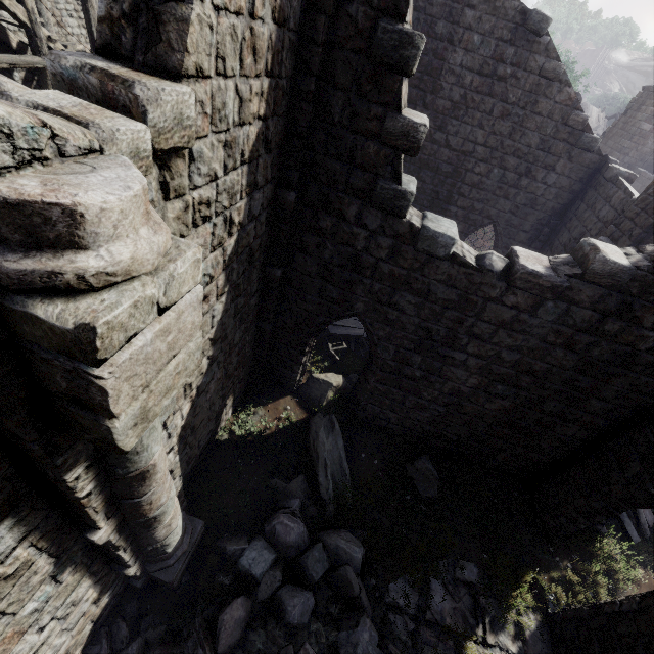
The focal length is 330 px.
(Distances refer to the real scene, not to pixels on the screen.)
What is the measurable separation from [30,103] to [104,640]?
288 inches

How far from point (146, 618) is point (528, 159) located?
677 inches

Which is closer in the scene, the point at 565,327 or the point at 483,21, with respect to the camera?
the point at 565,327

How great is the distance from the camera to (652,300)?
566 cm

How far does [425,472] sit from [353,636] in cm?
407

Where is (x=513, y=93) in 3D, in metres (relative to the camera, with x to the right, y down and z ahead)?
(6.51, -8.16, 11.42)

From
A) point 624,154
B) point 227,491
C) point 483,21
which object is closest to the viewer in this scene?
point 227,491

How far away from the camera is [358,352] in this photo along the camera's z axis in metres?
11.8

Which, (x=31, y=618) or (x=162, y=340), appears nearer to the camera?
(x=162, y=340)

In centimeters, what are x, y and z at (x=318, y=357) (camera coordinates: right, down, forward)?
(-29, 101, 1100)

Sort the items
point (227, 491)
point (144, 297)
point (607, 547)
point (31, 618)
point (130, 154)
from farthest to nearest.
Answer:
1. point (607, 547)
2. point (227, 491)
3. point (31, 618)
4. point (130, 154)
5. point (144, 297)

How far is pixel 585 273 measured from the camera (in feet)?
18.5

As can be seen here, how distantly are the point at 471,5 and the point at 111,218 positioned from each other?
1432 cm

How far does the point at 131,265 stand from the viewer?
171 centimetres

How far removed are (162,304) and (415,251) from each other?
5087 millimetres

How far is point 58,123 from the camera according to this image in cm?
157

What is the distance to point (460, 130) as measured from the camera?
12.4 meters

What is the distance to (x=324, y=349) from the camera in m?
11.6

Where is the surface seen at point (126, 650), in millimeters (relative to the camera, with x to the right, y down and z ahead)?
(-3185, 5131, 5188)

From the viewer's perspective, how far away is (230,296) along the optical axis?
5.50m

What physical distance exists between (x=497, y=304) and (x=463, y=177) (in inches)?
364

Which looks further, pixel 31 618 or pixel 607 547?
pixel 607 547

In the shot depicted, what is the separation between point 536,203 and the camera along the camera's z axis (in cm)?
1328
